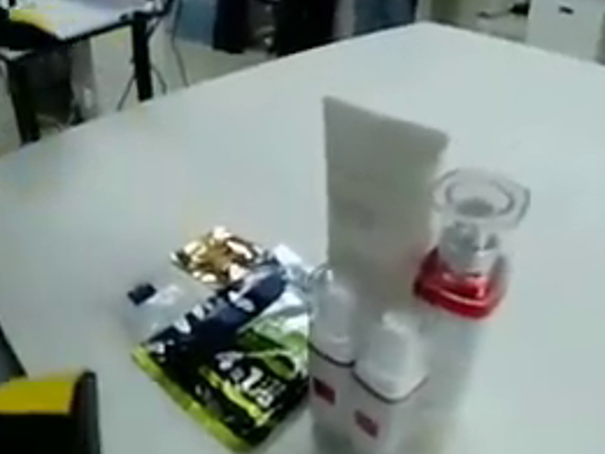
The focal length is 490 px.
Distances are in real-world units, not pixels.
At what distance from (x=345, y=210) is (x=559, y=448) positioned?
197 millimetres

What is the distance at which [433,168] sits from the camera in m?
0.189

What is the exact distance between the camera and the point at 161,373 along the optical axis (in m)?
0.310

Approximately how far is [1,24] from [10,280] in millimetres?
219

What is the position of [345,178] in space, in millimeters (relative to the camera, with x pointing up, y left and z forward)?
(22, -19, 216)

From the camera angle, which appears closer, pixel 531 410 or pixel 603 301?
pixel 531 410

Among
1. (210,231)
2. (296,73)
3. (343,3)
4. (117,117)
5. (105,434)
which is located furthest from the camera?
(343,3)

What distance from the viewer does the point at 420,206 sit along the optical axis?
198mm

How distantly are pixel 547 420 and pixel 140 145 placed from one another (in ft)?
1.725

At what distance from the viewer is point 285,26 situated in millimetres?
2799

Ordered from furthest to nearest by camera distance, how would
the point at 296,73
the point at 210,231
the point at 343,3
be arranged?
1. the point at 343,3
2. the point at 296,73
3. the point at 210,231

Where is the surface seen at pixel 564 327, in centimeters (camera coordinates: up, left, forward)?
(-8.2, -19.3, 32.7)

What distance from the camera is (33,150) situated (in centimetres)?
57.8

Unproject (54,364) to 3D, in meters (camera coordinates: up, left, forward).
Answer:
(-0.103, 0.180, 0.312)

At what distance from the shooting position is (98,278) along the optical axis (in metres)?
0.389

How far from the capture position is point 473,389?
0.293m

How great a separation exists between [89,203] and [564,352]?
45.4cm

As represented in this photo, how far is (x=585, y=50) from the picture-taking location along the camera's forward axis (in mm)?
1909

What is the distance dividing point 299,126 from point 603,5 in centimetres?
212.7

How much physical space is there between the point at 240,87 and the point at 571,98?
0.559 metres

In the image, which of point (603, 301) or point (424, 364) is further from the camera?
point (603, 301)

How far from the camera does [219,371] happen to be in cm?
31.1
